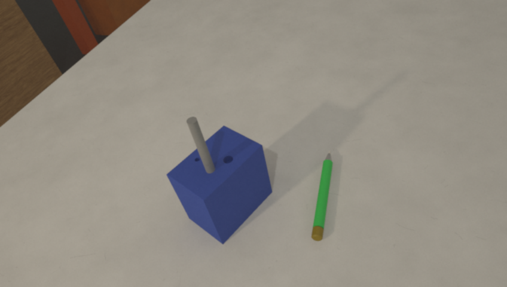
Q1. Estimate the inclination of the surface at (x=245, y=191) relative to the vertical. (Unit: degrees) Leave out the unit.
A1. 0

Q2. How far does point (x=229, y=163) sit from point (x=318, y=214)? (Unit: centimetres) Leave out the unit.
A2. 10

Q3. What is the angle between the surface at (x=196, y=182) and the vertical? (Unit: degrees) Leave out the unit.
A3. 90

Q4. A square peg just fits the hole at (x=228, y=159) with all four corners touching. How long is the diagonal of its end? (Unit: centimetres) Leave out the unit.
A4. 1

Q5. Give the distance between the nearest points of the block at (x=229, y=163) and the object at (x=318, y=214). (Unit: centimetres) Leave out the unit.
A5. 5

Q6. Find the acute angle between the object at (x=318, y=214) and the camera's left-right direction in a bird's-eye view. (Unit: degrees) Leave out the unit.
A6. 76

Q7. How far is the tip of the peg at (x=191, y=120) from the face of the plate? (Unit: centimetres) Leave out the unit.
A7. 6

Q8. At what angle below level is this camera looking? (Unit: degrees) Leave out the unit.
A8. 44

